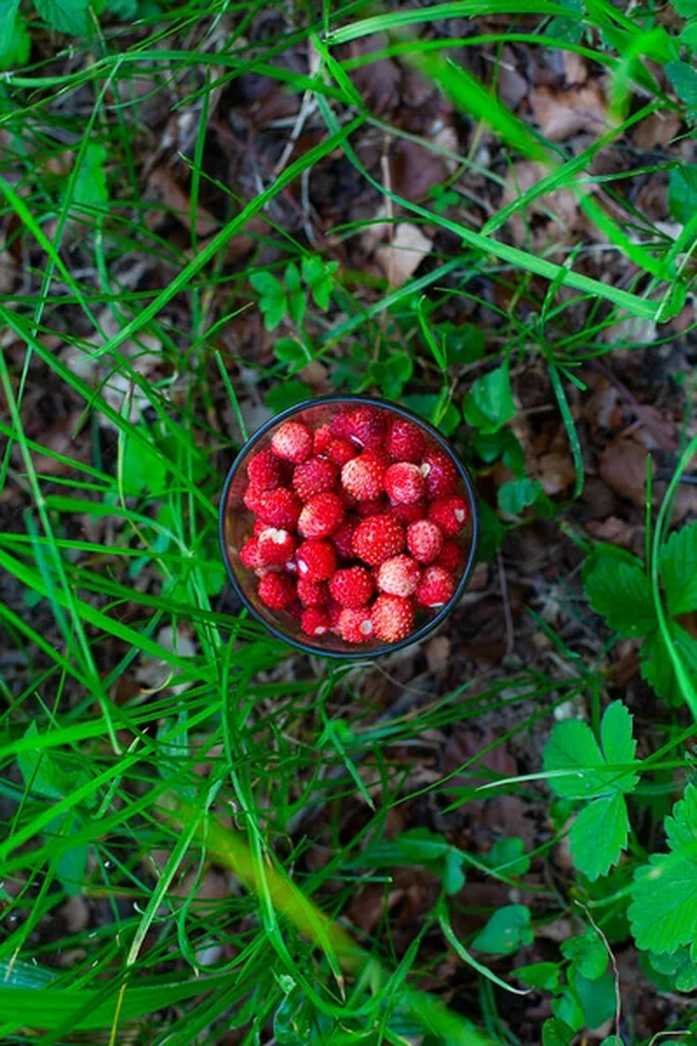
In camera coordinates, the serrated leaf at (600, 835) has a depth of 40.6 cm.
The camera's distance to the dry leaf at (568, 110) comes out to 49.2 cm.
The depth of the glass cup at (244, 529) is 43.7 cm.
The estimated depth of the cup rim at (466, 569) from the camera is 41.3 cm.
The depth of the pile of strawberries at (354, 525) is 41.7 cm.
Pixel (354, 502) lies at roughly 41.7 cm from the camera.
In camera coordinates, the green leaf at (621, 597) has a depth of 44.5 cm.
